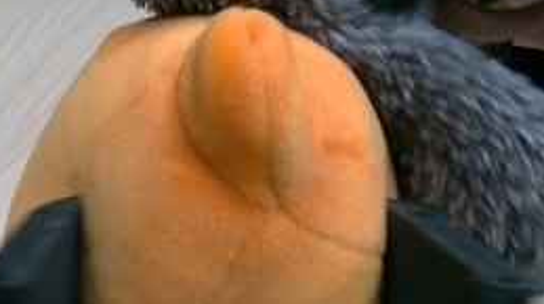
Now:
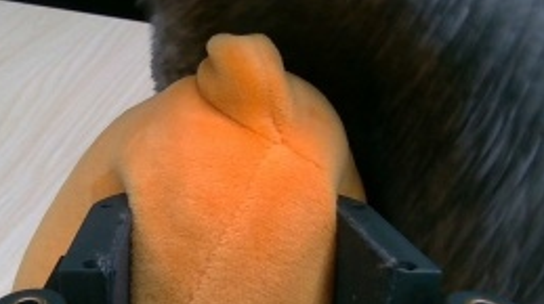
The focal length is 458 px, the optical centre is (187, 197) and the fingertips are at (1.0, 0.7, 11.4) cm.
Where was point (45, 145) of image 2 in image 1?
[35, 89]
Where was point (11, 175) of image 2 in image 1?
out of view
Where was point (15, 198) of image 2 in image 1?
[2, 143]
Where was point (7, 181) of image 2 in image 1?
out of view
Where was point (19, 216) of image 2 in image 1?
[6, 163]
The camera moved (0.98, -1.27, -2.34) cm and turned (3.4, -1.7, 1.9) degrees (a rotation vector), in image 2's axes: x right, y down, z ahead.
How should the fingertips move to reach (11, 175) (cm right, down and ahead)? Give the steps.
Match in image 1: out of view, so can't triangulate
Depth ≈ 30.2 cm
Right of the camera = (x − centre x) × depth / focal length = (11 − 187) × 30.2 / 458 = -11.6 cm
Down from the camera = (y − centre y) × depth / focal length = (175 − 197) × 30.2 / 458 = -1.5 cm
Offset = (right, down, depth) − fingertips = (-11.6, -1.5, 30.2) − (1.0, 0.7, 11.4) = (-12.6, -2.2, 18.8) cm
Would closing now pinch that exact spot? no
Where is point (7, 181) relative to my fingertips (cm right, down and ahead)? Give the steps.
Match in image 1: out of view, so can't triangulate
Depth ≈ 29.7 cm
Right of the camera = (x − centre x) × depth / focal length = (7 − 187) × 29.7 / 458 = -11.7 cm
Down from the camera = (y − centre y) × depth / focal length = (181 − 197) × 29.7 / 458 = -1.0 cm
Offset = (right, down, depth) − fingertips = (-11.7, -1.0, 29.7) − (1.0, 0.7, 11.4) = (-12.7, -1.7, 18.3) cm
Would closing now pinch that exact spot? no
